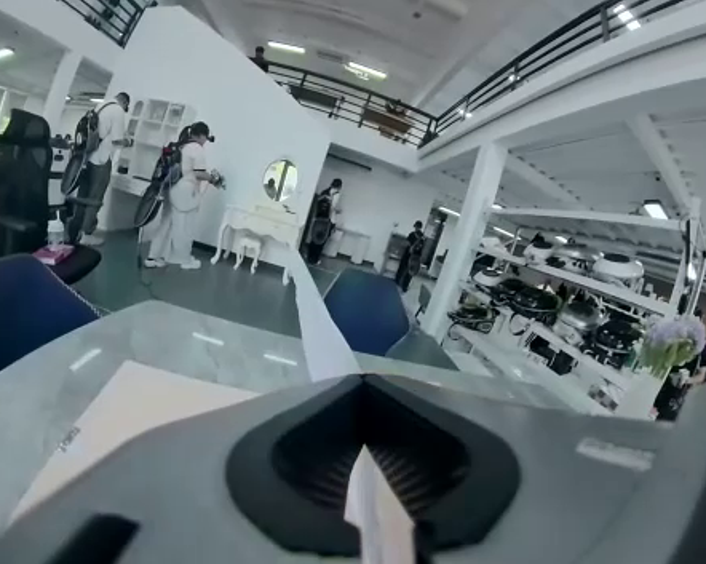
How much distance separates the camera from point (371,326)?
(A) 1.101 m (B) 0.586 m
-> A
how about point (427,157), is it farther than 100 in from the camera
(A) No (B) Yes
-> B
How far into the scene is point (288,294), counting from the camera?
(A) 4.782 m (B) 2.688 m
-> B
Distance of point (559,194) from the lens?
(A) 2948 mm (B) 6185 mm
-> A
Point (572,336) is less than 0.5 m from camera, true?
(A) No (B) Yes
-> A
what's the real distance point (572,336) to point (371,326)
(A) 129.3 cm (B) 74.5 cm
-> A
